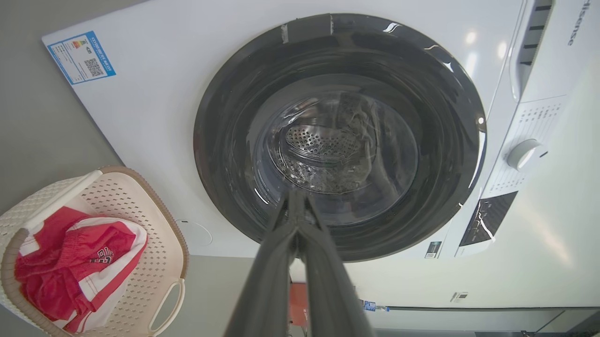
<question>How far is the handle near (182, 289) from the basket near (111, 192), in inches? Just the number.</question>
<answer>9.4</answer>
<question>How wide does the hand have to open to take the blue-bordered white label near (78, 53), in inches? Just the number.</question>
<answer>2.7</answer>
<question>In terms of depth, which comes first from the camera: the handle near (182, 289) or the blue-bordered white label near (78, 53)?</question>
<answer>blue-bordered white label</answer>
